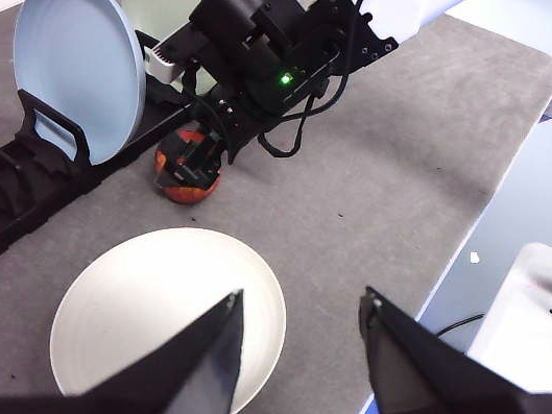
Between the yellow plate at (159,312) and the plate rack at (15,186), the greater distance from the camera belongs to the plate rack.
Between the blue plate at (77,63) and the point at (132,292), the greater distance from the camera belongs to the blue plate at (77,63).
Between the point at (254,66) and the apple at (183,195), the greater distance from the camera belongs to the apple at (183,195).
Between the point at (1,343) and the point at (541,84), the greater distance from the camera belongs to the point at (541,84).
Between the point at (200,308) and the point at (7,52), the greater distance from the camera belongs to the point at (7,52).
Looking through the camera, the point at (190,77) is about 493 mm away.
The vector from the yellow plate at (159,312) to the blue plate at (77,63) has a length of 295 mm.
